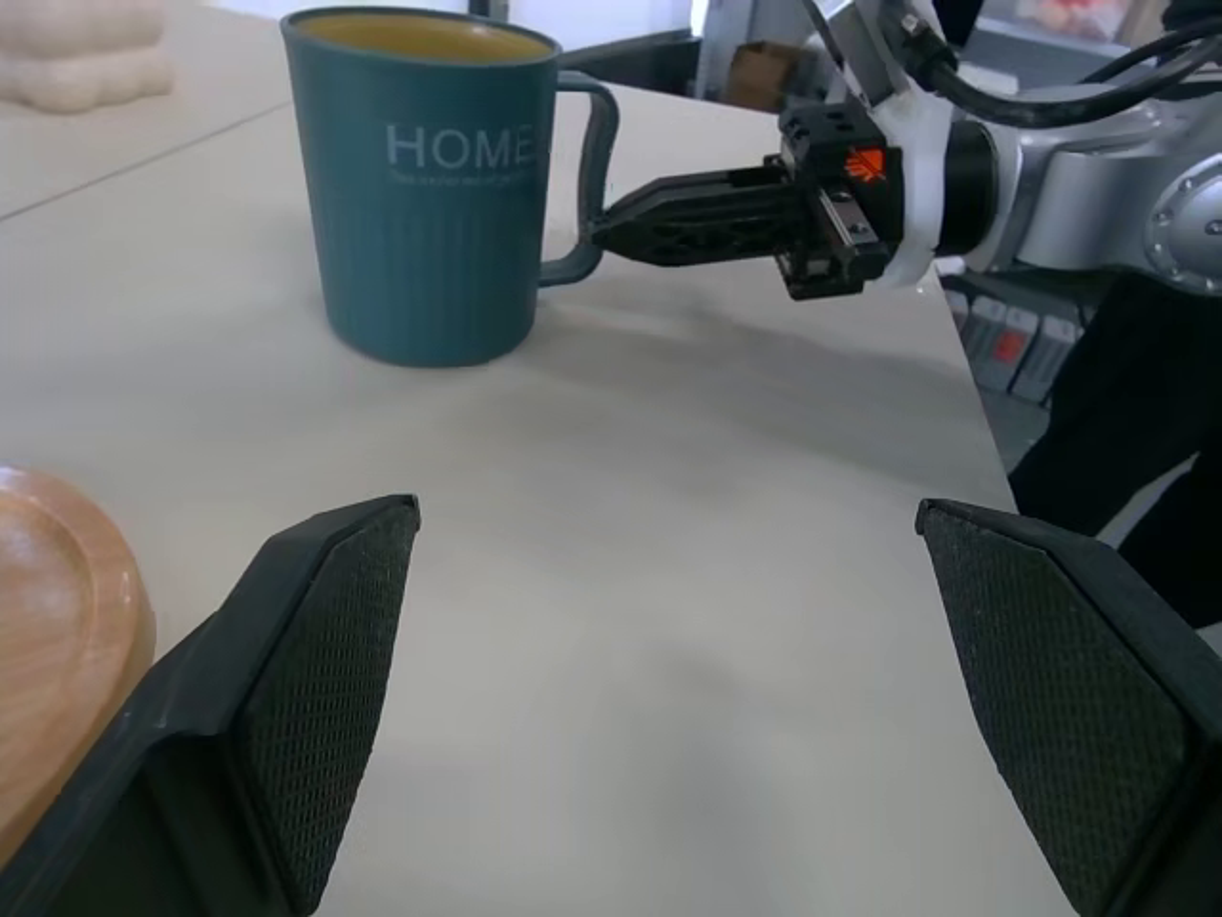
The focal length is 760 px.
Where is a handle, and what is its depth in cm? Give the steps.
Pixel: (587, 193)
Edge pixels: (571, 284), (591, 77)
Apparent span = sqrt((591 - 571)^2 + (284 - 77)^2) = 208 px
True span ≈ 7.3 cm
Distance from the camera = focal length * true span / apparent span = 760 * 7.3 / 208 = 26.7 cm
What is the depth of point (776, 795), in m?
0.151
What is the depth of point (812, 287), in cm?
27.0
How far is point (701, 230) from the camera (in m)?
0.252
